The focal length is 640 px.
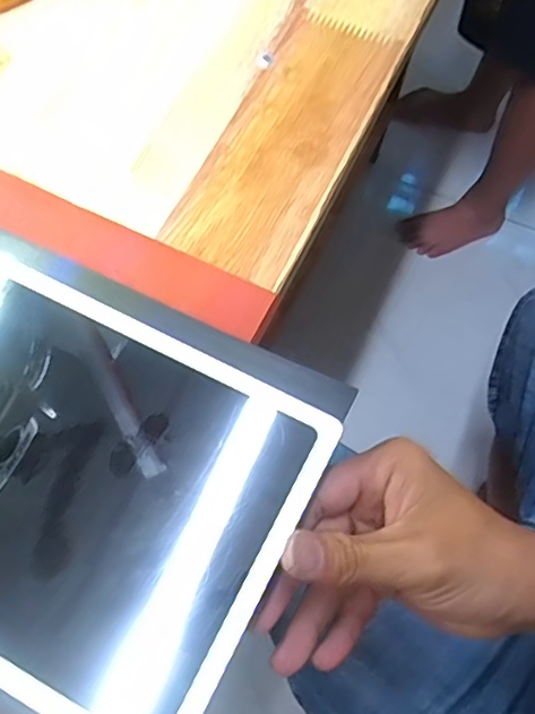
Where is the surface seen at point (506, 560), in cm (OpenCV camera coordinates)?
(9.9, 8.5, 27.0)

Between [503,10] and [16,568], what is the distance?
3.151 feet

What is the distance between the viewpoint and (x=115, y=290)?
0.987ft

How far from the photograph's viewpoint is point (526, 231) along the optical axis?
123.6cm

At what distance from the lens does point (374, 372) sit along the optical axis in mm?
1119

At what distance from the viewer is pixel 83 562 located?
24.2 cm

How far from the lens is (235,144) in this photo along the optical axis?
0.381m

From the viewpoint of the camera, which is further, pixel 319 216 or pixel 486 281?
pixel 486 281

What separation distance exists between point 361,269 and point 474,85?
17.74 inches

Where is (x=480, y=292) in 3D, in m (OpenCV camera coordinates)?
(0.369, -0.110, 1.169)

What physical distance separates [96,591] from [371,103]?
0.319m

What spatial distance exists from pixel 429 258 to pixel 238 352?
98.2cm

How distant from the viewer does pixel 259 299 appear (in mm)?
330

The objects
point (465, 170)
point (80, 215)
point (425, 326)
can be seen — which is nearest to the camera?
point (80, 215)

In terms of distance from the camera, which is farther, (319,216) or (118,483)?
(319,216)

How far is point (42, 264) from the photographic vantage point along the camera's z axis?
0.302m

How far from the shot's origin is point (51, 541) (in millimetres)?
243

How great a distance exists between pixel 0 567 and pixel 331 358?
90.3 cm

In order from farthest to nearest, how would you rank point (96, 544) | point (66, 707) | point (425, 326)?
point (425, 326) → point (96, 544) → point (66, 707)

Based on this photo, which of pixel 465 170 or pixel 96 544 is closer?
pixel 96 544

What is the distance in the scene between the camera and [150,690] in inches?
8.87

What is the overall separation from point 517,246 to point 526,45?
0.343 metres

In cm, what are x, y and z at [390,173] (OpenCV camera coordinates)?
(23.6, -35.2, 129.8)
